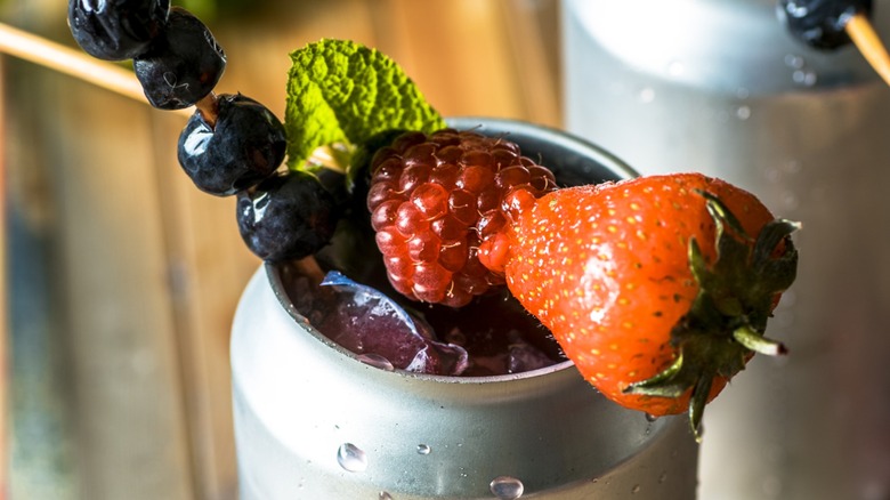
<question>Let me know the depth of the raspberry at (450, 211). In millimeters, please.</question>
<answer>260</answer>
<question>What margin of depth does the point at (880, 324) have over the ice cube at (381, 329) (millimeters)?</question>
<answer>97</answer>
<question>How far is the silver aluminum can at (437, 417) from me, looking through this camera (millimeters)?</question>
<answer>249</answer>
<question>What's the distance to the mint sprig at (348, 98) from the camera position (millimeters)?</question>
<answer>279</answer>
<question>Depth reading at the dark blue blueberry at (232, 146) (millimeters)?</question>
<answer>258</answer>
